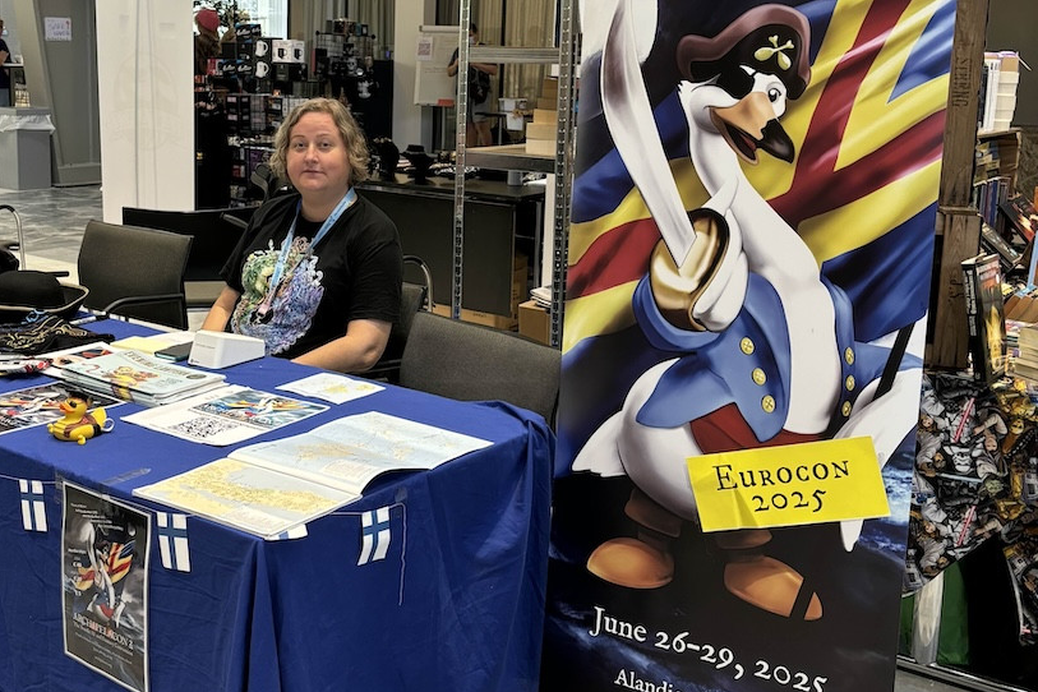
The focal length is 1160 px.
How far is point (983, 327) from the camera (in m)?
2.914
